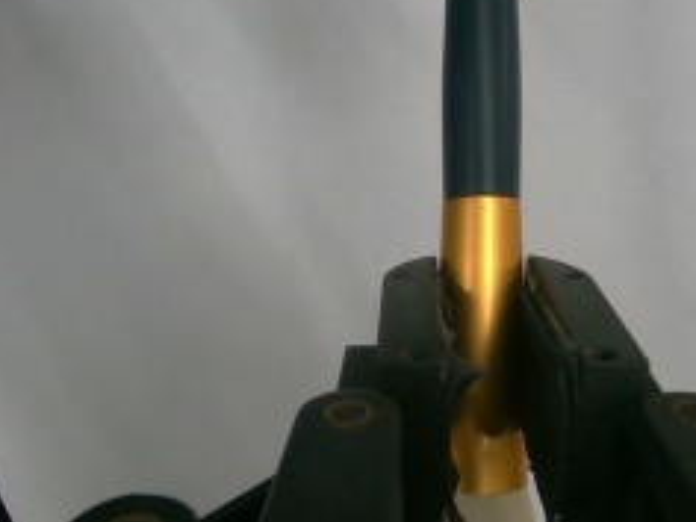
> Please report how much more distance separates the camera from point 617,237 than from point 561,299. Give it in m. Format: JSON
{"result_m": 0.103}
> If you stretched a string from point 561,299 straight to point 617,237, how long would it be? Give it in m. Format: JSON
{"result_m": 0.117}
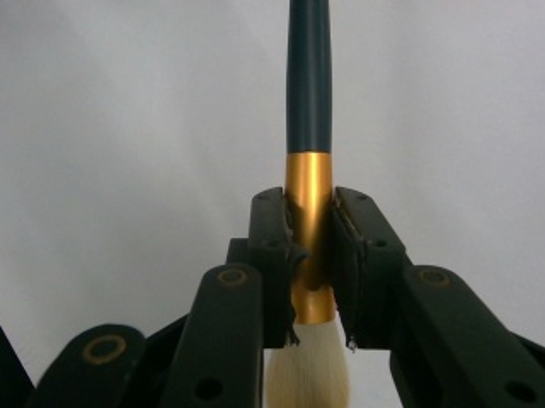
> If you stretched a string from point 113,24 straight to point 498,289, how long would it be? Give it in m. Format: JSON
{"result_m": 0.248}
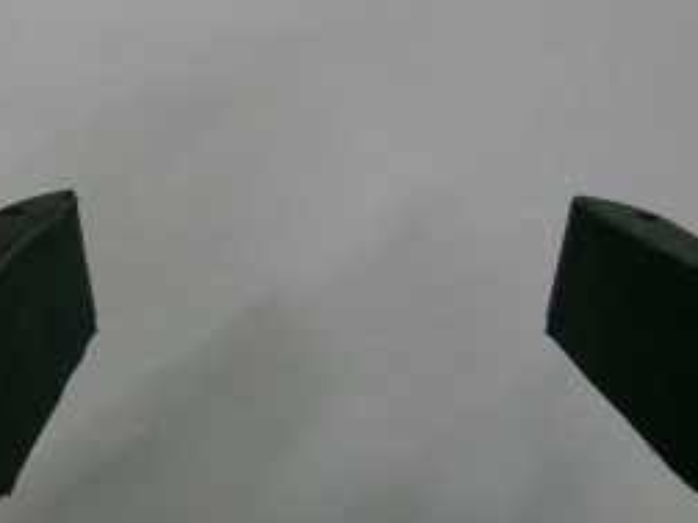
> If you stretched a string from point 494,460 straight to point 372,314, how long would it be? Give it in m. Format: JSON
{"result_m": 0.042}
